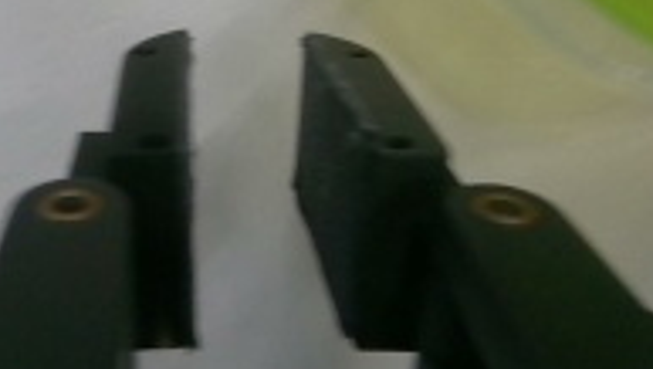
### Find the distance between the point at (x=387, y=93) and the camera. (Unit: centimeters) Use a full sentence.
The z-distance from the camera to the point at (x=387, y=93) is 9.3 centimeters.

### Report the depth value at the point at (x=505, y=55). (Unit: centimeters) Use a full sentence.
In camera coordinates, the point at (x=505, y=55) has a depth of 14.3 centimeters.

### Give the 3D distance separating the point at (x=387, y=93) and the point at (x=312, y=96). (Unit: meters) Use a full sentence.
In the real scene, the point at (x=387, y=93) and the point at (x=312, y=96) are separated by 0.013 meters, point to point.

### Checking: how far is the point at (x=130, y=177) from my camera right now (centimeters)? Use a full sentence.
Seen from the camera, the point at (x=130, y=177) lies at a depth of 7.8 centimeters.

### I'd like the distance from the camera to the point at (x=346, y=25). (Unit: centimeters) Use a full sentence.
From the viewpoint of this photo, the point at (x=346, y=25) is 13.8 centimeters away.

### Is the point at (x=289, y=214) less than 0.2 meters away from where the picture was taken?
yes

